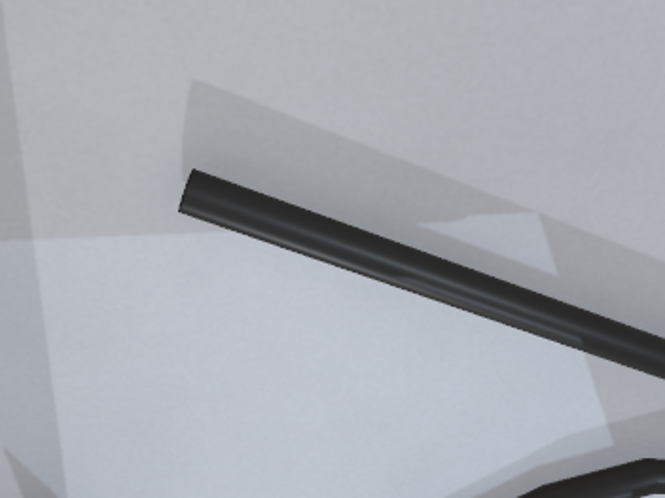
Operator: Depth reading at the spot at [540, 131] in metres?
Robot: 0.089
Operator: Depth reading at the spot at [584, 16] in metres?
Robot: 0.083
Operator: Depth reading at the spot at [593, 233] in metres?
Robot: 0.096
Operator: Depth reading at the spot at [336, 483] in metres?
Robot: 0.115
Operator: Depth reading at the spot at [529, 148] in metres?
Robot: 0.090
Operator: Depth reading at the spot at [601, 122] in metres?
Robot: 0.089
